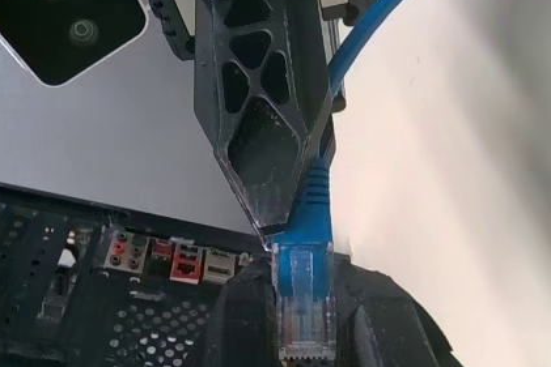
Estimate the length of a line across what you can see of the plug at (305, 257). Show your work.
True size ≈ 1.1 cm
Endpoints: (272, 259), (331, 257)
Size in the image = sqrt((331 - 272)^2 + (259 - 257)^2) = 59 px
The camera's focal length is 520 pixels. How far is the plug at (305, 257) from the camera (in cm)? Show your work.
Distance from the camera = focal length * true size / size in the image = 520 * 1.1 / 59 = 9.7 cm
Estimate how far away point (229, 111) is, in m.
0.093
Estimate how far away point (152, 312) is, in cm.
30.4
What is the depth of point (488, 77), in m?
0.244
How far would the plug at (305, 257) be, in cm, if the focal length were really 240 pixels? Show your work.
Distance from the camera = focal length * true size / size in the image = 240 * 1.1 / 59 = 4.5 cm
